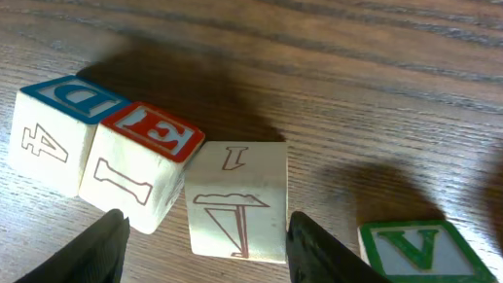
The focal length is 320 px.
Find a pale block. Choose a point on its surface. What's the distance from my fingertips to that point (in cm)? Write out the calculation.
Where the fingertips would meet: at (204, 226), depth ≈ 9.5 cm
Pale block: at (236, 198), depth ≈ 9.5 cm
Forward = object depth - fingertip depth = 9.5 - 9.5 = 0.0 cm
Right of the fingertips ≈ 1.0 cm
Down from the fingertips ≈ -0.8 cm
Straight-line distance = √(forward² + right² + down²) = √(0.0² + 1.0² + (-0.8)²) = 1.3 cm
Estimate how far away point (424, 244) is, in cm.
10.1
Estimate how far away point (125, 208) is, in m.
0.105
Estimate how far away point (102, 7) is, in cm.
12.1
